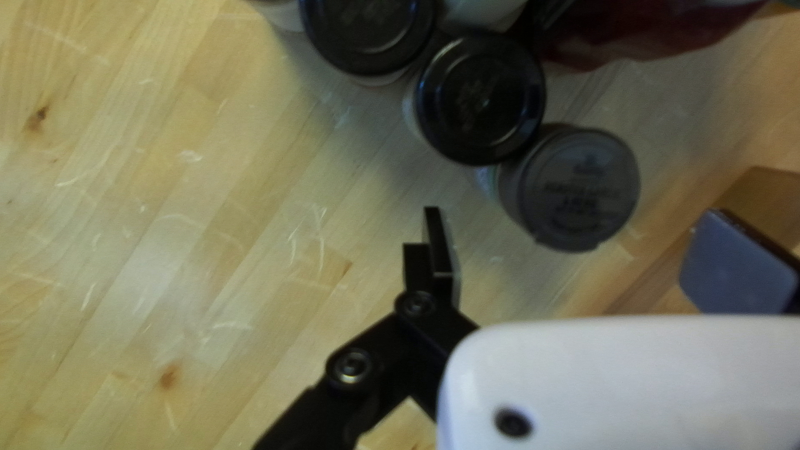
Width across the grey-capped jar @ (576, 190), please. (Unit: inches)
About 1.7in.
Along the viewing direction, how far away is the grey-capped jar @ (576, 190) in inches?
The depth is 5.9in.
